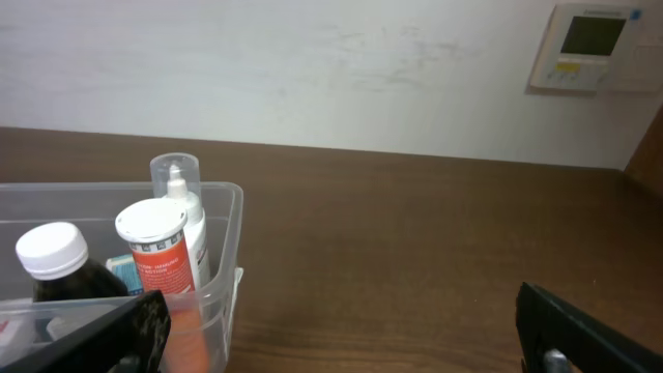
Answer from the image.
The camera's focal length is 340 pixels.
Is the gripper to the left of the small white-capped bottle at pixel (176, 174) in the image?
No.

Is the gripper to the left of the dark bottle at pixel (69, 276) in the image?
No.

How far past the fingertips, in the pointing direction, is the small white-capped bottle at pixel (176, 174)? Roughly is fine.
13 cm.

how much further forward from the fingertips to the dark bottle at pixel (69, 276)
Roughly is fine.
8 cm.

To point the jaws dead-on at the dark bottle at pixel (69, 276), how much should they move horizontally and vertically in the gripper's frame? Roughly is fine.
Left: 15 cm, then down: 6 cm.

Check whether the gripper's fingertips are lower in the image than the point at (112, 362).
No.

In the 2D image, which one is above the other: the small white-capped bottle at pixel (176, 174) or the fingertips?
The small white-capped bottle at pixel (176, 174).

